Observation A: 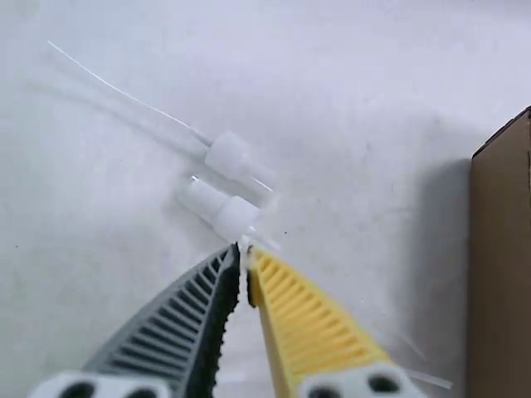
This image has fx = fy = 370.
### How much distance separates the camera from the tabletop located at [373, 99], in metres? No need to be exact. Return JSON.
{"estimate_m": 0.26}

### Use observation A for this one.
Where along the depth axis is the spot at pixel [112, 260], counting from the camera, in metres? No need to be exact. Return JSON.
{"estimate_m": 0.20}

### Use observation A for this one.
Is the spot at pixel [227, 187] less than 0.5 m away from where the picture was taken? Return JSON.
{"estimate": true}

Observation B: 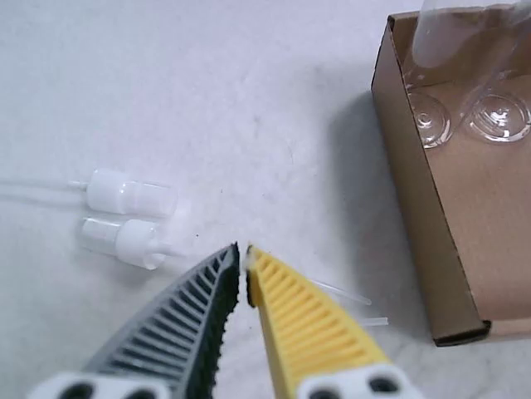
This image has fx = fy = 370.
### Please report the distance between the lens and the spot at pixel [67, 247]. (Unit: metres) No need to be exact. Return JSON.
{"estimate_m": 0.25}

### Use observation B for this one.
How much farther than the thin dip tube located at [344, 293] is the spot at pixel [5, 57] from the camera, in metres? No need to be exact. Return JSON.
{"estimate_m": 0.13}

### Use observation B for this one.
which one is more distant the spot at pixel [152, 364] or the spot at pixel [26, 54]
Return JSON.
{"estimate": "spot at pixel [26, 54]"}

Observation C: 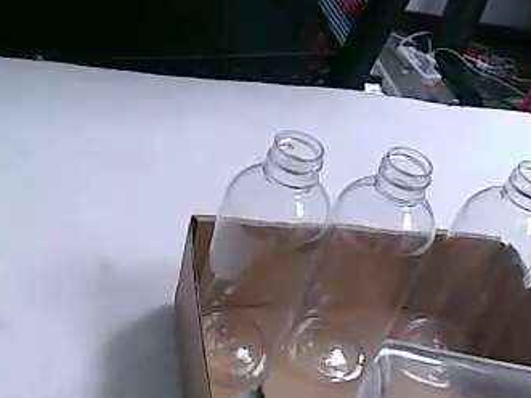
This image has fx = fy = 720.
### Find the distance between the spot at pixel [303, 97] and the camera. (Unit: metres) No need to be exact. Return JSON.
{"estimate_m": 0.50}

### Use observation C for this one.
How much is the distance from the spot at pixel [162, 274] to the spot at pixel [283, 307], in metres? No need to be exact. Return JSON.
{"estimate_m": 0.06}

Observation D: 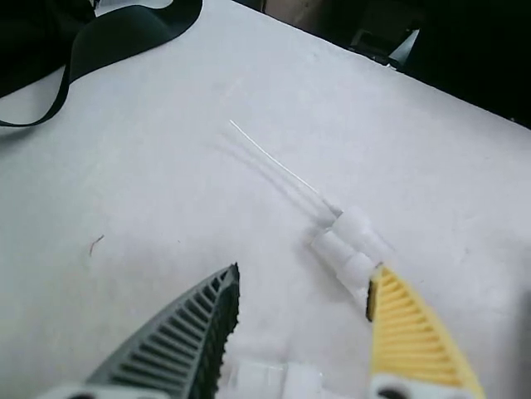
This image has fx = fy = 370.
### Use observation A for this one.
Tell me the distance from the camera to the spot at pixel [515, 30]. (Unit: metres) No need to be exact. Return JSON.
{"estimate_m": 0.29}

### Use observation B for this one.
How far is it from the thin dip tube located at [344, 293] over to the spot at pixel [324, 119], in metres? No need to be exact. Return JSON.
{"estimate_m": 0.12}

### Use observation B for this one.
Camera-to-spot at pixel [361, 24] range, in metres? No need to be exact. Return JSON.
{"estimate_m": 0.31}

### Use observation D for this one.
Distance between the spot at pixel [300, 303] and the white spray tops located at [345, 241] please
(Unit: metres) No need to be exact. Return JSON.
{"estimate_m": 0.05}

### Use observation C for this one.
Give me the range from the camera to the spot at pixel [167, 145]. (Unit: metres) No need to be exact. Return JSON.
{"estimate_m": 0.42}

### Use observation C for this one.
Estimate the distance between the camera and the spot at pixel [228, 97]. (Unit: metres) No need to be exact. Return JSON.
{"estimate_m": 0.48}

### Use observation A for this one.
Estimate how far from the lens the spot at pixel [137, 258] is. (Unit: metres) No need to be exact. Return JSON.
{"estimate_m": 0.20}

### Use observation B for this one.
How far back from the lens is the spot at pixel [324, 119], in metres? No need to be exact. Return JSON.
{"estimate_m": 0.27}

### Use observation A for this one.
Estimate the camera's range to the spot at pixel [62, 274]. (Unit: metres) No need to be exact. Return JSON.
{"estimate_m": 0.19}

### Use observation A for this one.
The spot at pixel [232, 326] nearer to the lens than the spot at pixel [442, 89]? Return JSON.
{"estimate": true}

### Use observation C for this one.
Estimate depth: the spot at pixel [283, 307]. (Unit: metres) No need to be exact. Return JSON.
{"estimate_m": 0.32}

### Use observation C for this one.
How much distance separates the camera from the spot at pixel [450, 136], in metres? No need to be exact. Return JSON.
{"estimate_m": 0.52}

